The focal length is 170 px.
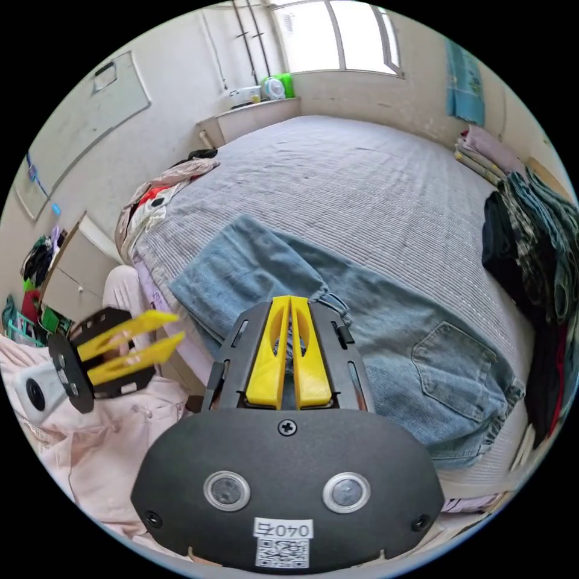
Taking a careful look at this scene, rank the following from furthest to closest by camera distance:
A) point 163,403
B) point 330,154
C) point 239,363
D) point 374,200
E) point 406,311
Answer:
point 330,154 > point 374,200 > point 163,403 > point 406,311 > point 239,363

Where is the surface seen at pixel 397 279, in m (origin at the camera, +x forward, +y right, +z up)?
(0.250, 0.178, 0.026)

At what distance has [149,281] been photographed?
34.6 centimetres

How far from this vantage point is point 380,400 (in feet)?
0.47

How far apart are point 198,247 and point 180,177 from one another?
52.8 cm

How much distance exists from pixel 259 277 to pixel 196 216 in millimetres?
339

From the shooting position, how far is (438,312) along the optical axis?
6.61 inches

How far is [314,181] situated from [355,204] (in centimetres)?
15.2

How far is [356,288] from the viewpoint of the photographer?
9.00 inches

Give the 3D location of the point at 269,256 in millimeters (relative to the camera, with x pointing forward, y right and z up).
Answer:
(255, -33, 60)

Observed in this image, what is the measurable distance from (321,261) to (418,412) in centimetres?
23.8

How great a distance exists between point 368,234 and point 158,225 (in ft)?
1.98

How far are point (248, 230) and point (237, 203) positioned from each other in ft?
0.61

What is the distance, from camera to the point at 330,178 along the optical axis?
0.42m

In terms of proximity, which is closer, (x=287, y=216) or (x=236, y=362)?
(x=236, y=362)

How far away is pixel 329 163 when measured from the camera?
0.48 meters

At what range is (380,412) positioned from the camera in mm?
139

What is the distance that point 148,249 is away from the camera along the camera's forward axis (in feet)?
1.28

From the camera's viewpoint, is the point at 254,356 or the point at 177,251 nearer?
the point at 254,356

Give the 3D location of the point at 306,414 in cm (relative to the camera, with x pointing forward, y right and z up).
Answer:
(4.7, 0.5, -3.9)

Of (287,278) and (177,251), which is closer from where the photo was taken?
(287,278)

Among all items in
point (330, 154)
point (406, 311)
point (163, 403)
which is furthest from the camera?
point (330, 154)

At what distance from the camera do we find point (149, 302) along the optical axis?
0.33 meters
